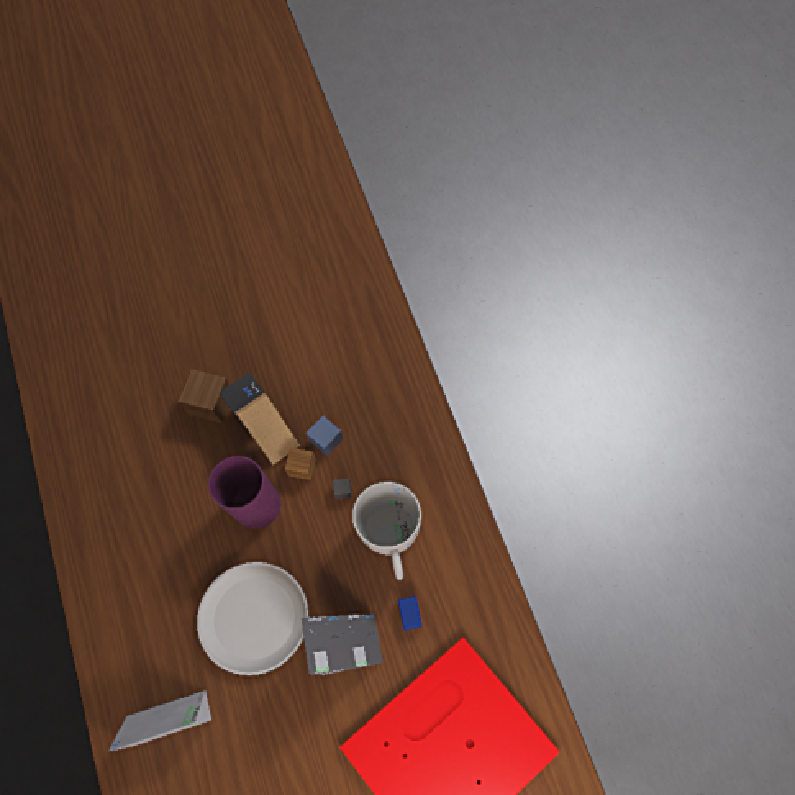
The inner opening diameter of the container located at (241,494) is 2.5 in.
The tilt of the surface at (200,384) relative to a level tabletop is 0 deg.
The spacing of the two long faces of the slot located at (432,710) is 1.4 in.
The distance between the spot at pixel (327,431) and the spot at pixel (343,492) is 3.4 in.
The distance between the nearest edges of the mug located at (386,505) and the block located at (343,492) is 1.2 in.
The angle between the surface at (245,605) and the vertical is 90 deg.
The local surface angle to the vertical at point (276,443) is 36 deg.
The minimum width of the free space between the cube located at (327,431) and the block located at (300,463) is 0.5 in.
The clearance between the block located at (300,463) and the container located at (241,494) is 1.0 in.
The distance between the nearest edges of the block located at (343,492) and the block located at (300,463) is 1.3 in.
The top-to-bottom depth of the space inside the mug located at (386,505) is 3.3 in.
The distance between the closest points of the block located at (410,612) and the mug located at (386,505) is 1.1 in.
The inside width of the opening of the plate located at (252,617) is 5.3 in.
